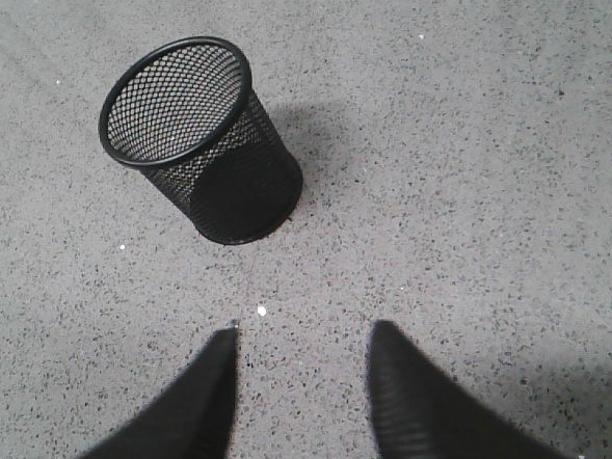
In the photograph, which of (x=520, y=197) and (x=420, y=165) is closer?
(x=520, y=197)

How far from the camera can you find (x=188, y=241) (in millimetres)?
345

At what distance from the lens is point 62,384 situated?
0.321 m

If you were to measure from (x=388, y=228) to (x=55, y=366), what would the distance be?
229 millimetres

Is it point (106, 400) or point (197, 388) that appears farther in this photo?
point (106, 400)

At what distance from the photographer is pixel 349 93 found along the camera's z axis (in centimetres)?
36.6

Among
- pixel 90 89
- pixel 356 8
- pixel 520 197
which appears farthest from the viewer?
pixel 90 89

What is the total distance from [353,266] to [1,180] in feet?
1.086

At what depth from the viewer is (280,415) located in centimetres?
27.0

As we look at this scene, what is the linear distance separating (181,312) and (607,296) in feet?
0.772

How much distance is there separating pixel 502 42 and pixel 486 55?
1.5 centimetres

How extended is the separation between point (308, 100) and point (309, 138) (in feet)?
0.121

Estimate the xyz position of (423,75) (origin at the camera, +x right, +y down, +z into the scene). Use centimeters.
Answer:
(8.1, -10.7, 35.4)

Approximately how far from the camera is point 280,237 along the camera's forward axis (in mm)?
324

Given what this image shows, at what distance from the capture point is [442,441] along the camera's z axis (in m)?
0.086

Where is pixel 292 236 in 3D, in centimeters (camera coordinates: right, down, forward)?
(-0.9, 0.4, 32.2)

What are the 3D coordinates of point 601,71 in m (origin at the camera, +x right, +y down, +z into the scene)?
(0.179, -0.096, 0.311)

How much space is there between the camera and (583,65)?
31.6 centimetres

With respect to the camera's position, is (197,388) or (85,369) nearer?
(197,388)

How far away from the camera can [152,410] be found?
3.23 inches

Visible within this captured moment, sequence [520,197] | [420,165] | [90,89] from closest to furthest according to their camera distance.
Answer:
[520,197], [420,165], [90,89]

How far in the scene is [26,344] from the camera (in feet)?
1.135
